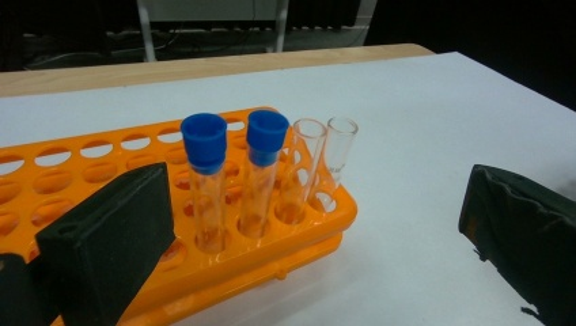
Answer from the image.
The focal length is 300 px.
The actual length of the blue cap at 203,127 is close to 23 millimetres.
